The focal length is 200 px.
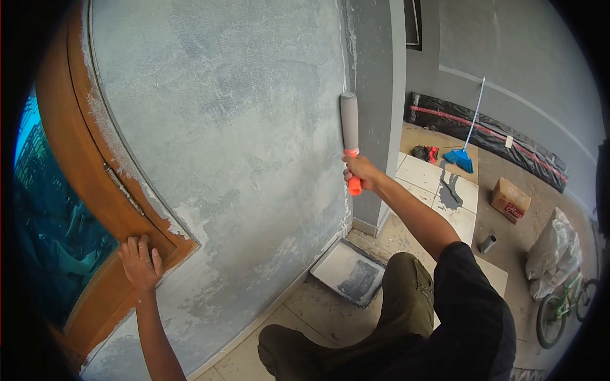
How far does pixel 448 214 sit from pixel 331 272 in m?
0.939

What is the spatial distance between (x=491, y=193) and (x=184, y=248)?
85.43 inches

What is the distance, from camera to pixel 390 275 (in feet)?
2.082

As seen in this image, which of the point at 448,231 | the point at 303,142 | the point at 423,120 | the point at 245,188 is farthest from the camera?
the point at 423,120

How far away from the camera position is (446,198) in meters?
1.242

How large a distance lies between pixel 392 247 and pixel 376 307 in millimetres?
369

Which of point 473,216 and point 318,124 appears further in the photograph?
point 473,216

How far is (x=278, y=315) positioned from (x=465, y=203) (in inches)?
59.95

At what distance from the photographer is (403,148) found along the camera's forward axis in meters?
1.780

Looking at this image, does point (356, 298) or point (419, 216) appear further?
point (356, 298)

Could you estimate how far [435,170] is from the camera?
149.2 cm

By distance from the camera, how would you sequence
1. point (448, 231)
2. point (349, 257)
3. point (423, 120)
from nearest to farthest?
point (448, 231) → point (349, 257) → point (423, 120)

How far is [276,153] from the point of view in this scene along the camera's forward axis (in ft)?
1.670

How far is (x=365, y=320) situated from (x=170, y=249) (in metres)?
0.881

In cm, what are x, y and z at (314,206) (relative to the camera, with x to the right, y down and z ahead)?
(0.2, 6.8, 75.7)

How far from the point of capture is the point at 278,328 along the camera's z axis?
62.1cm

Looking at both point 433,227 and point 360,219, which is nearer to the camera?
point 433,227

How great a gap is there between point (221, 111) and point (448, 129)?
241.2cm

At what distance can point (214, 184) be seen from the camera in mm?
398

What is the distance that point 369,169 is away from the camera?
18.29 inches

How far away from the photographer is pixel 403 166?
1549 millimetres

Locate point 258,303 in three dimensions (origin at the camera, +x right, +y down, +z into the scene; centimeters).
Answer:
(-24.5, 51.1, 73.2)

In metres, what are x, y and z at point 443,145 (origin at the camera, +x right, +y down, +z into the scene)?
(1.350, -0.446, 1.663)
